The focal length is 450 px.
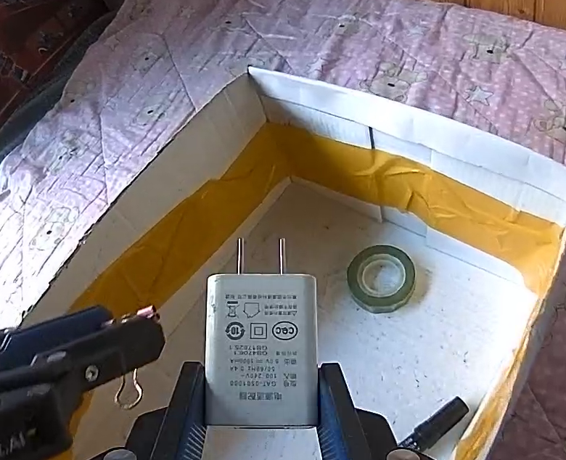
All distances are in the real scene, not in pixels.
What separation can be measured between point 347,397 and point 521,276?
0.723 ft

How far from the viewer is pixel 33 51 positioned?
642 mm

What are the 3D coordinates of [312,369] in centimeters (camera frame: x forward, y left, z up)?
(11.0, -0.8, -3.6)

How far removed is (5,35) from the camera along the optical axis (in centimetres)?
58.6

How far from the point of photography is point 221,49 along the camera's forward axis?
53.8 centimetres

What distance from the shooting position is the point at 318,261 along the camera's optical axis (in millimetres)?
330

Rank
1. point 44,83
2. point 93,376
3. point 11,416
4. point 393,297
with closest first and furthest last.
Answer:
point 11,416 → point 93,376 → point 393,297 → point 44,83

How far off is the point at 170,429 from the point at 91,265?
0.183 meters

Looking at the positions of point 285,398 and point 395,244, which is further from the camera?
point 395,244

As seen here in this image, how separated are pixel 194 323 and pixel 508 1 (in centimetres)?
50.2

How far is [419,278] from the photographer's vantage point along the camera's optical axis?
30.2 centimetres

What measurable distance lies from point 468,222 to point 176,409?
0.746ft

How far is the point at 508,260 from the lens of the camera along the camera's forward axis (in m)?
0.266

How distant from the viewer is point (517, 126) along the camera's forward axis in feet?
1.170

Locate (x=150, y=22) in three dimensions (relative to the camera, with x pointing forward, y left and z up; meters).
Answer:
(0.603, 0.195, 0.318)

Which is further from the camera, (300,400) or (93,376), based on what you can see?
(93,376)

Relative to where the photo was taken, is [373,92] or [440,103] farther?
[373,92]

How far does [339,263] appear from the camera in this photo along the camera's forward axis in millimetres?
324

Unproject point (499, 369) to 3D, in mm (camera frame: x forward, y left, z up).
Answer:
(250, -139, -86)

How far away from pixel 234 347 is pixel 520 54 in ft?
1.508

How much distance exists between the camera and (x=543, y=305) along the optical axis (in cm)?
15.5

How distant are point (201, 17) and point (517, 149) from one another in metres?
0.538

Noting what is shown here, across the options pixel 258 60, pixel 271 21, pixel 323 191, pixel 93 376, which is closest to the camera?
pixel 93 376
